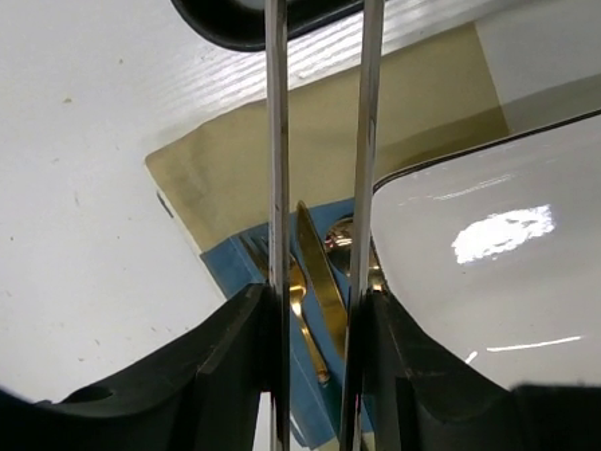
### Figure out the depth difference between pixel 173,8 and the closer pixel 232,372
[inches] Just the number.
6.3

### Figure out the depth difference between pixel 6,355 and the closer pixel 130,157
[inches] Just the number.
4.2

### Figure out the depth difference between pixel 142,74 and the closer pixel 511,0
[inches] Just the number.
2.7

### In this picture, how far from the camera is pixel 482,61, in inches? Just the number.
8.8

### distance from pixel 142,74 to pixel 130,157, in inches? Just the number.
1.9

